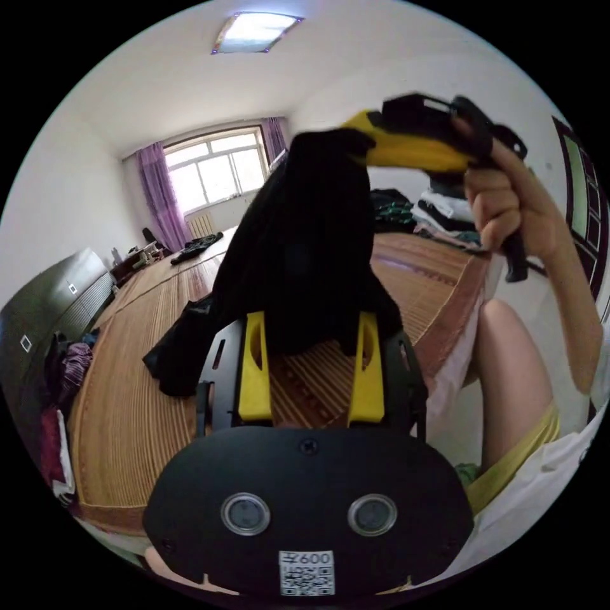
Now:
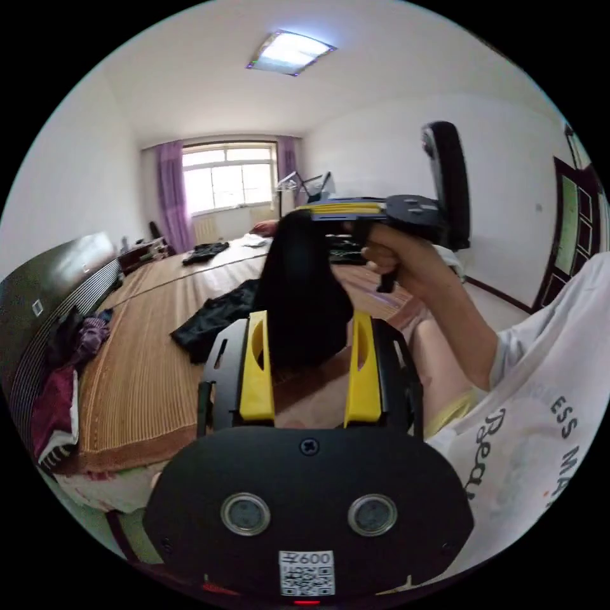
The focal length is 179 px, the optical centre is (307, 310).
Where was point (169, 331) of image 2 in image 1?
[145, 352]
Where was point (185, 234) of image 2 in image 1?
[181, 233]
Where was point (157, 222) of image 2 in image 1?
[150, 227]
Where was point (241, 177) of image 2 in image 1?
[229, 167]
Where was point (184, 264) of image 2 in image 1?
[173, 264]
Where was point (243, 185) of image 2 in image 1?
[233, 175]
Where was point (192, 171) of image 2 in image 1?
[178, 170]
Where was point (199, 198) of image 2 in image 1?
[189, 196]
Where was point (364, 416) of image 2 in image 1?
on the gripper
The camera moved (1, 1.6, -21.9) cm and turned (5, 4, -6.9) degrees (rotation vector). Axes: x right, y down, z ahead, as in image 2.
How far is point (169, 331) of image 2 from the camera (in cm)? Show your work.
Match in image 1: (145, 352)
Lens distortion: too large to triangulate
Depth ≈ 56.4 cm
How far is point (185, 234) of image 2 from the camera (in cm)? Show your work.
Match in image 1: (181, 233)
Lens distortion: too large to triangulate
Depth ≈ 324.0 cm
